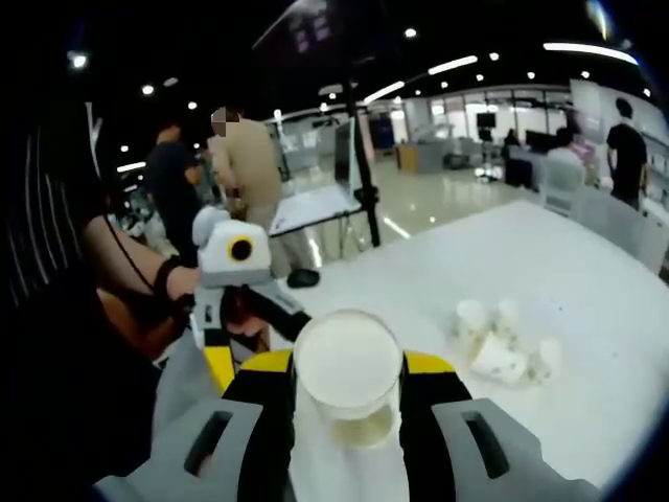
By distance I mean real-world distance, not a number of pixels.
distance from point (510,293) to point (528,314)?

74 millimeters

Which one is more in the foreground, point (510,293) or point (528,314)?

Point (528,314)

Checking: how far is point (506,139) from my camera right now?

3478 millimeters

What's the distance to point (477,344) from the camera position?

282 millimeters

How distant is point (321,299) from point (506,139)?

5377 millimeters

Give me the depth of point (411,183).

4384 millimeters

